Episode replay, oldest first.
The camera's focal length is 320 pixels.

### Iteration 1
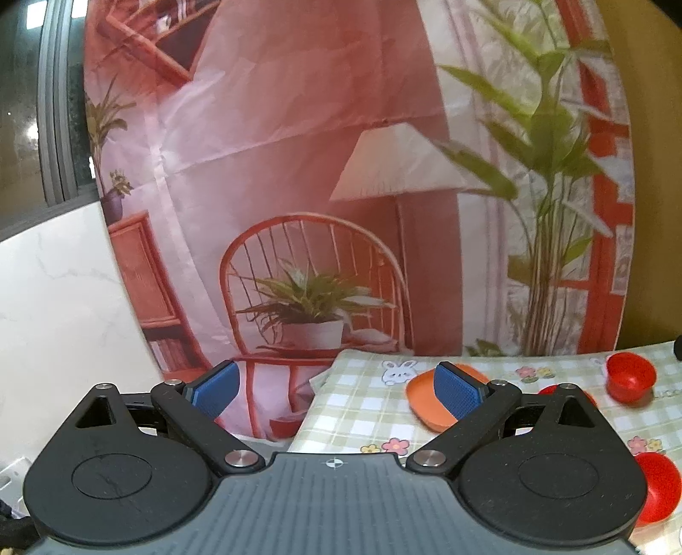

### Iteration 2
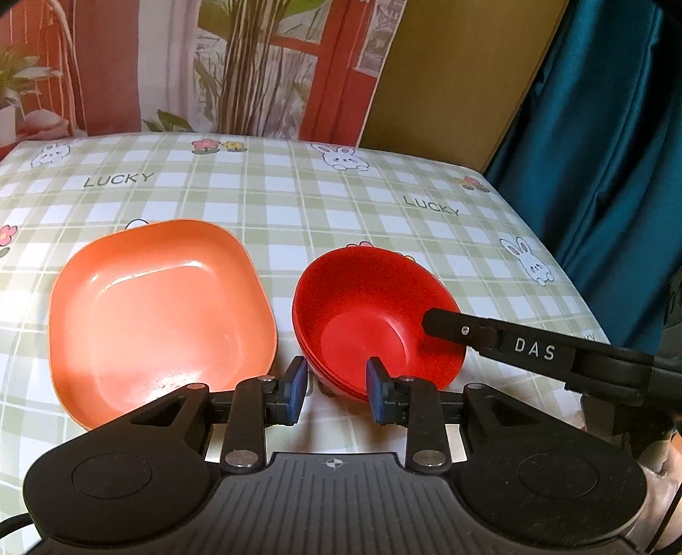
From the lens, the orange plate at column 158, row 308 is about 20 centimeters away.
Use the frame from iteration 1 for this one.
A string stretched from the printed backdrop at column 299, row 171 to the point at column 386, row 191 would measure 16 centimeters.
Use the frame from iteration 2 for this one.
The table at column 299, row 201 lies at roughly 35 centimeters from the camera.
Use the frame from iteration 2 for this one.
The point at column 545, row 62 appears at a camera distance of 41 centimeters.
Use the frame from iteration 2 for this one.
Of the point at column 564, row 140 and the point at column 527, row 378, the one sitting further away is the point at column 564, row 140.
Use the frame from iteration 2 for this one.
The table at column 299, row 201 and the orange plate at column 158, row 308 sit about 20 centimeters from each other.
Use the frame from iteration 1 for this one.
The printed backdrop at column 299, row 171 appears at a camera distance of 54 centimeters.
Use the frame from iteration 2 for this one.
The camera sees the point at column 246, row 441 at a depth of 7 centimeters.
